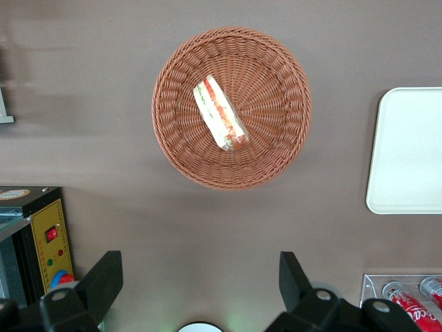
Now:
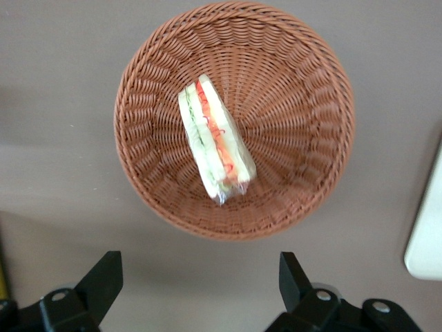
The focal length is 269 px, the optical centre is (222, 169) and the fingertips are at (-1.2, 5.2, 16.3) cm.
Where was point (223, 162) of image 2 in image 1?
[226, 125]
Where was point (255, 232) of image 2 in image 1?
[252, 182]
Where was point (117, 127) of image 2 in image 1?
[153, 113]
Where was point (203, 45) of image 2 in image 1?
[207, 56]
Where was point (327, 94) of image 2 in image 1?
[292, 81]
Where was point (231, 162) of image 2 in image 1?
[231, 124]
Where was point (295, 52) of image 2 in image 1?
[268, 55]
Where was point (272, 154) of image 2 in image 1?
[260, 127]
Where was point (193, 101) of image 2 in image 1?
[203, 92]
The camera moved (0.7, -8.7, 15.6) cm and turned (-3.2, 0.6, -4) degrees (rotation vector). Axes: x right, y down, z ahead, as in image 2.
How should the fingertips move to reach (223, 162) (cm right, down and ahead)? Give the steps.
Match in image 1: (226, 125)
Lens distortion: small
With the camera's turn undone = (226, 125) rotated by (3.2, -0.6, 4) degrees = (227, 110)
Disparity in y = 110 - 162 = -52 px
Pixels from centre = 110 - 169 = -59 px
Depth = (focal length * move down - pixels from centre * move ahead) / disparity = (269 * (-8.7) - (-59) * 15.6) / (-52) = (-2340.3 - (-920.4)) / (-52) = -1419.9 / (-52) = 27.3 cm
Right of the camera = (x - centre x) * depth / focal length = (223 - 222) * 27.3 / 269 = 0.1 cm
Down from the camera = (y - centre y) * depth / focal length = (162 - 169) * 27.3 / 269 = -0.7 cm
From the fingertips = (right, down, depth) - fingertips = (0.1, -0.7, 27.3) - (-1.2, 5.2, 16.3) = (1.3, -5.9, 11.0) cm
If I closed now, would that point be between the fingertips? no
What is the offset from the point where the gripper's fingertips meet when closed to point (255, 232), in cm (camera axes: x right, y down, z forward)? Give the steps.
Match in image 1: (252, 182)
Lens distortion: small
With the camera's turn undone = (252, 182) rotated by (3.2, -0.6, 4) degrees = (249, 169)
Disparity in y = 169 - 232 = -63 px
Pixels from centre = 169 - 169 = 0 px
Depth = (focal length * move down - pixels from centre * move ahead) / disparity = (269 * (-8.7) - 0 * 15.6) / (-63) = (-2340.3 - 0) / (-63) = -2340.3 / (-63) = 37.1 cm
Right of the camera = (x - centre x) * depth / focal length = (255 - 222) * 37.1 / 269 = 4.6 cm
Down from the camera = (y - centre y) * depth / focal length = (232 - 169) * 37.1 / 269 = 8.7 cm
From the fingertips = (right, down, depth) - fingertips = (4.6, 8.7, 37.1) - (-1.2, 5.2, 16.3) = (5.8, 3.5, 20.8) cm
If I closed now, would that point be between the fingertips? no
